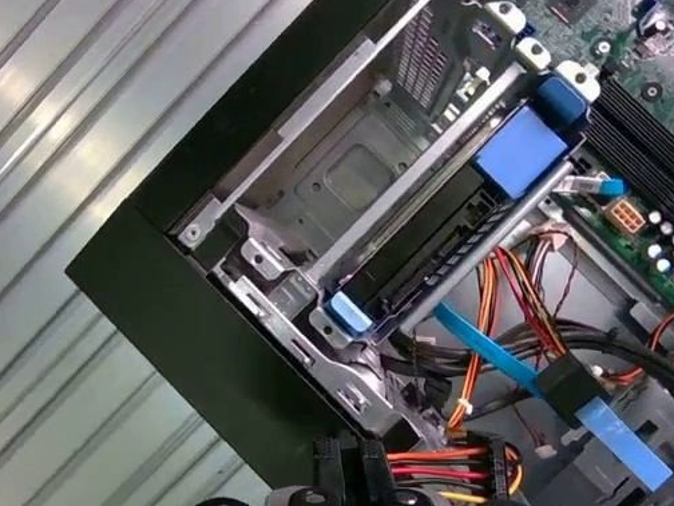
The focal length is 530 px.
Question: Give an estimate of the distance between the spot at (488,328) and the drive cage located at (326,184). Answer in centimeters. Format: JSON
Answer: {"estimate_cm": 14}

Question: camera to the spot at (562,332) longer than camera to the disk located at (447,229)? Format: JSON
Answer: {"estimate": true}

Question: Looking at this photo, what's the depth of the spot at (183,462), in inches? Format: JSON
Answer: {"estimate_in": 14}

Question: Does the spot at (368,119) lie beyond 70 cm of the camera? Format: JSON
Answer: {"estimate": false}

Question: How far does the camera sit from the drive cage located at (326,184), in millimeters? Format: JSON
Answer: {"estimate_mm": 345}

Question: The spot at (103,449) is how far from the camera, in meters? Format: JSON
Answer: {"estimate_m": 0.36}

